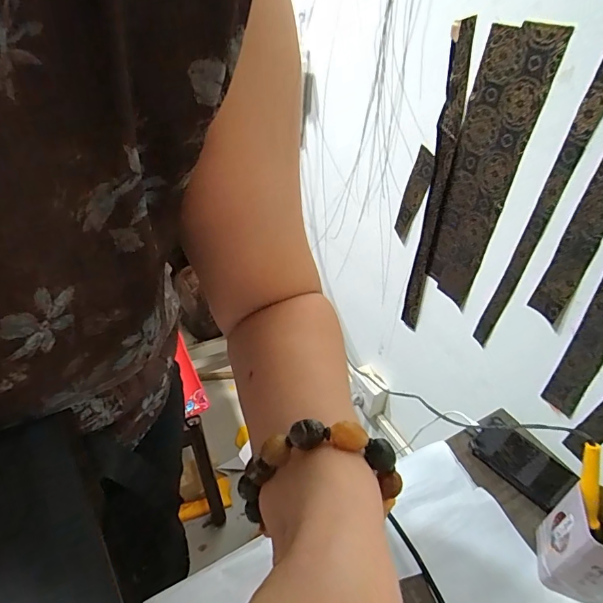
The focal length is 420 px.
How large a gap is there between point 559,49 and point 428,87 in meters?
0.208

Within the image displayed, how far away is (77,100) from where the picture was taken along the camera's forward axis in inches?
6.58

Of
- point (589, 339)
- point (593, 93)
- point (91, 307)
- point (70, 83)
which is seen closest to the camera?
point (70, 83)

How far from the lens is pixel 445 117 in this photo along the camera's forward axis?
26.06 inches

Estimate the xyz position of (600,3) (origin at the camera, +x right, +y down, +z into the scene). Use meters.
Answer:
(0.321, -0.320, 0.456)

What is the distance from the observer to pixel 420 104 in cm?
69.9

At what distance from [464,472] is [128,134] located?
58.6cm

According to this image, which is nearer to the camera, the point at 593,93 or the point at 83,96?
the point at 83,96

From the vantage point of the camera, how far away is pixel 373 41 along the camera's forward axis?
760 millimetres

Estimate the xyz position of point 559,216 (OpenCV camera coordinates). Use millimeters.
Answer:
(336, -111, 554)

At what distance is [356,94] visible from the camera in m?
0.818

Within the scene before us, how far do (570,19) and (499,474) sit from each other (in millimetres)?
573

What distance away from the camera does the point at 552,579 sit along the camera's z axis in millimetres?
475

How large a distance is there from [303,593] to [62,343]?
154 mm

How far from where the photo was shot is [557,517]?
48.1 cm

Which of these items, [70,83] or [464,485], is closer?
[70,83]

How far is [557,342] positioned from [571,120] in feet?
0.958

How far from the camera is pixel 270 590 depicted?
0.441 ft

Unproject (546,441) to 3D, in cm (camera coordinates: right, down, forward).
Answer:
(36.6, 21.0, 63.5)

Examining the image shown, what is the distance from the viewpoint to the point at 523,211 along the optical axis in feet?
1.955

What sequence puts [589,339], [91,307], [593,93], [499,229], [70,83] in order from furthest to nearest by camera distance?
[499,229] → [589,339] → [593,93] → [91,307] → [70,83]

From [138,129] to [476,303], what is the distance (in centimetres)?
65.2

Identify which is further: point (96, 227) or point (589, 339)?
point (589, 339)
